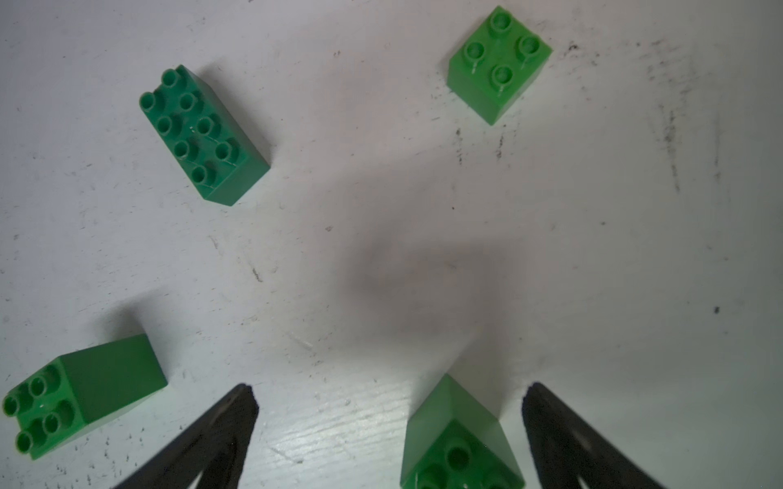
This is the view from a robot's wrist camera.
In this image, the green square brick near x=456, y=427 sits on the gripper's right.
